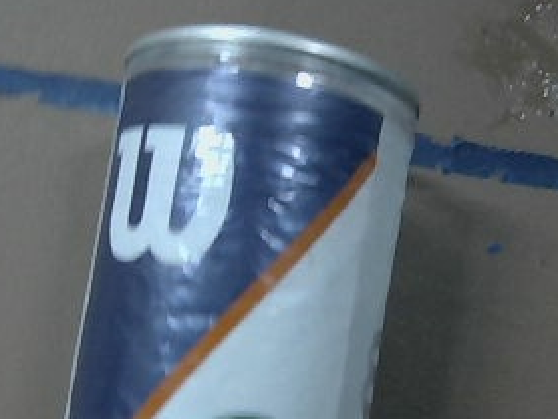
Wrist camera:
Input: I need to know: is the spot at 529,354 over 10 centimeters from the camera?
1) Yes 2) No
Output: 1) Yes
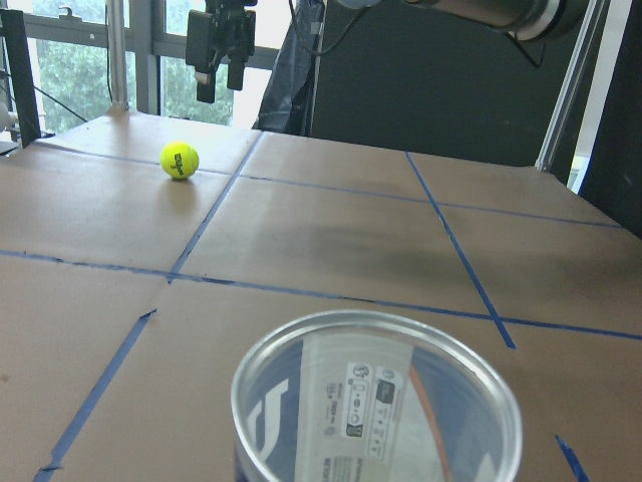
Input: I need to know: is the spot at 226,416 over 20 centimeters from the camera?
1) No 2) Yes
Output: 2) Yes
